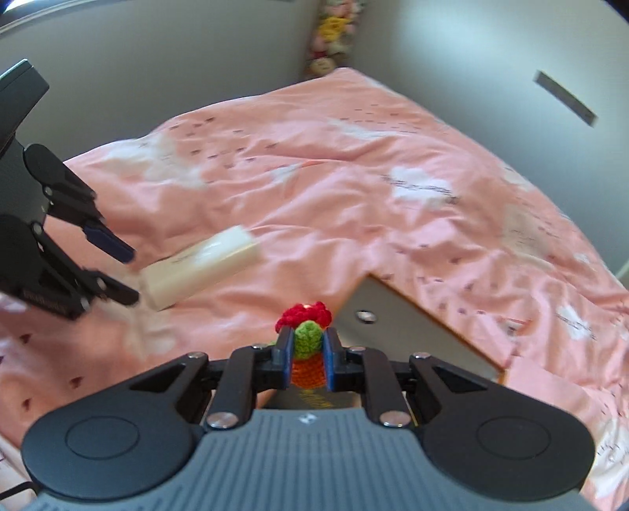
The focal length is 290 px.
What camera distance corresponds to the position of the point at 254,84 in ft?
5.19

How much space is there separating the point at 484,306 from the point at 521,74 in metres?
1.59

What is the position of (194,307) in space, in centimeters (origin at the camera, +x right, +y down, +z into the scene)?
(-14.3, 5.3, 34.1)

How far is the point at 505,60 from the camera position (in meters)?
1.10

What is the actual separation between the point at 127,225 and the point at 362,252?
32.9 cm

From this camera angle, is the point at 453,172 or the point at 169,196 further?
the point at 453,172

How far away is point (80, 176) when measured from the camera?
0.29 m

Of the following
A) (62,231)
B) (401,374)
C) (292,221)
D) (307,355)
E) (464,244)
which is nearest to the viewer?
(401,374)

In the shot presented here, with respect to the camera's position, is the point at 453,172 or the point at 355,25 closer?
the point at 453,172

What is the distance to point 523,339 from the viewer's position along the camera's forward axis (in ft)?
1.41

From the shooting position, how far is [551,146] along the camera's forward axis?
3.866 ft

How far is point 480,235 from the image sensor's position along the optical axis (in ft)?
1.82

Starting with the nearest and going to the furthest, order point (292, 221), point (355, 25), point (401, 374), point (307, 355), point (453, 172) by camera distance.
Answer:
point (401, 374) → point (307, 355) → point (292, 221) → point (453, 172) → point (355, 25)

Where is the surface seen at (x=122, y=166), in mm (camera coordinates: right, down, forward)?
(-281, -147, 358)

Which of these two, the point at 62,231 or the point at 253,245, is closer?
the point at 62,231

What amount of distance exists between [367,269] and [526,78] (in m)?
1.71

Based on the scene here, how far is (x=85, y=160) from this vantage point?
32.7cm

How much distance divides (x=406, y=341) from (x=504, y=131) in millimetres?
1687

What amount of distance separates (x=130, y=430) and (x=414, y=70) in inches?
80.24

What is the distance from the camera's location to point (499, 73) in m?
1.17

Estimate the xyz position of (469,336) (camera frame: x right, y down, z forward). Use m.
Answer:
(0.242, 0.110, 0.395)

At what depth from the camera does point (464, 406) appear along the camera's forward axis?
5.5cm

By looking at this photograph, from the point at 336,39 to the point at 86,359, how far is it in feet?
6.83
